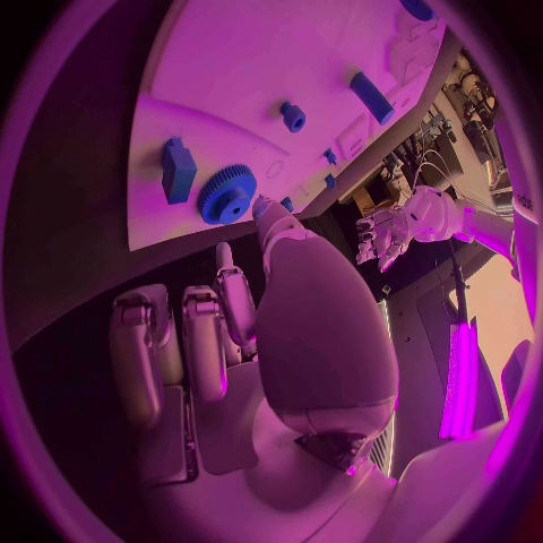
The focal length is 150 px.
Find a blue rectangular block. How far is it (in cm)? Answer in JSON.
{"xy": [177, 169], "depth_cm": 6.1}
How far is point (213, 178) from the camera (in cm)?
11.5
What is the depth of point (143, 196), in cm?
8.3
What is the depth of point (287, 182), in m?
0.21
